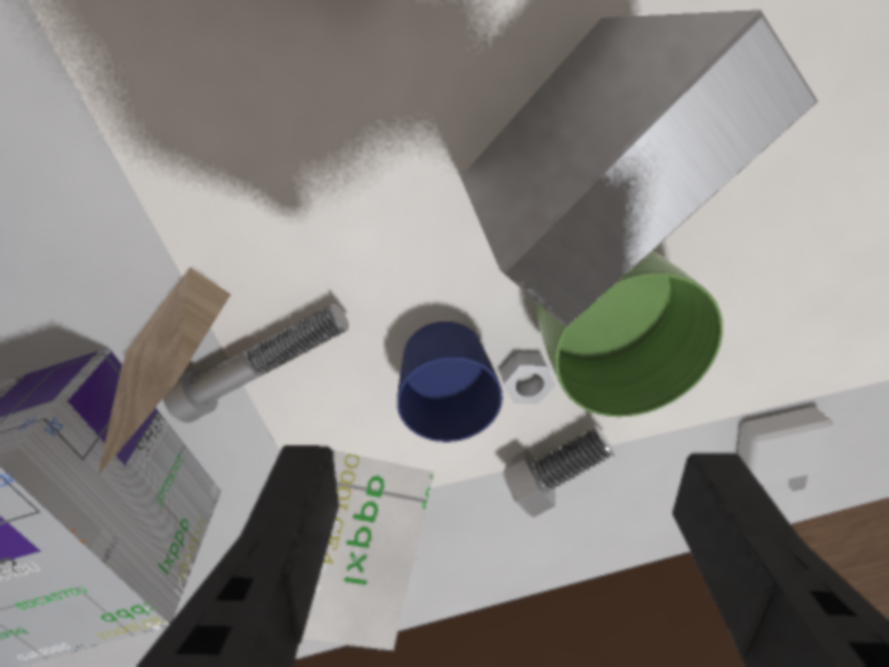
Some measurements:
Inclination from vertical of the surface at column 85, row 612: 90°
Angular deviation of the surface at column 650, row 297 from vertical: 90°
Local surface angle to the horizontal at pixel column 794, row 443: 1°
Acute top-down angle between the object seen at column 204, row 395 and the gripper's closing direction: 28°
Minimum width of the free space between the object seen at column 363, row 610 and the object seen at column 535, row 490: 1.3 inches
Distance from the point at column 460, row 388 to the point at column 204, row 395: 4.0 inches
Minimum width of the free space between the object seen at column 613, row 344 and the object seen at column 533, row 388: 0.2 inches
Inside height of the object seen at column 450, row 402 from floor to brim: 0.9 inches
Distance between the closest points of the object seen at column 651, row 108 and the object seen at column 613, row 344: 1.0 inches
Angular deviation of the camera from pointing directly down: 31°
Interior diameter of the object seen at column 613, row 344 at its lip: 2.2 inches
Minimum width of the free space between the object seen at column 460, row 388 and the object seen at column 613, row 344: 0.8 inches
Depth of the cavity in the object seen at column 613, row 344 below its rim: 1.3 inches
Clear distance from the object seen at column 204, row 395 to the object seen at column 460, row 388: 0.9 inches
